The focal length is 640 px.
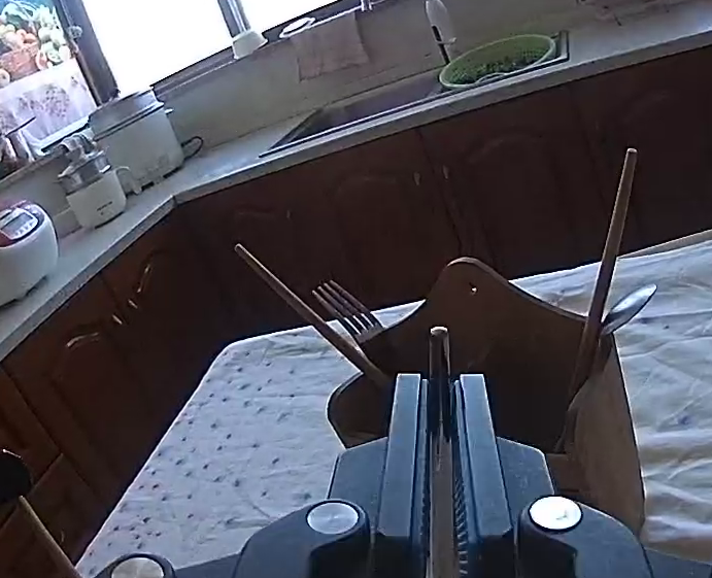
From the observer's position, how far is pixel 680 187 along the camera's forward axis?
1252 millimetres

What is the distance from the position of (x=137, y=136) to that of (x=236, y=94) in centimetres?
38.4

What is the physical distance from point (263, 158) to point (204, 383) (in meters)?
0.96

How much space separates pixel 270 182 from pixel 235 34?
2.971 feet

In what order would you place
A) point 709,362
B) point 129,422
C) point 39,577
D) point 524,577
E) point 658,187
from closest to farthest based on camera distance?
point 524,577
point 709,362
point 39,577
point 658,187
point 129,422

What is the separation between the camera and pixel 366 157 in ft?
4.76

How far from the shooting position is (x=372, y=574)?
0.08m

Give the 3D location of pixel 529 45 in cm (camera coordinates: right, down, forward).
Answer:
(43.3, -61.5, 148.6)

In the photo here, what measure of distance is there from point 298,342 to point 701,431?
1.509ft

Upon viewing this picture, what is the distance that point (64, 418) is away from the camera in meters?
1.23

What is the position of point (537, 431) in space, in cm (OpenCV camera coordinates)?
(9.4, 7.6, 31.9)

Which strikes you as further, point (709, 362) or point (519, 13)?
point (519, 13)

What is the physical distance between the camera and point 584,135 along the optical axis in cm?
126.8

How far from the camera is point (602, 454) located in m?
0.28

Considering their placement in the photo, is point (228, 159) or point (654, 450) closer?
point (654, 450)

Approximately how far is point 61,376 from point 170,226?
21.92 inches

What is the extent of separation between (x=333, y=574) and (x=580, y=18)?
181.4cm

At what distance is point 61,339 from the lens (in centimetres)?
127.2

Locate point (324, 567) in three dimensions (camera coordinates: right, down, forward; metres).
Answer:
(-0.005, 0.035, 0.075)

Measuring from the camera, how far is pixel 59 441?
47.56 inches

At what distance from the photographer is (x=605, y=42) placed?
1.28 metres

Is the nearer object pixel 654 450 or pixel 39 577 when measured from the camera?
pixel 654 450

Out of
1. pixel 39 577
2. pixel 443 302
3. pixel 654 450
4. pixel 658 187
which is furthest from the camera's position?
pixel 658 187
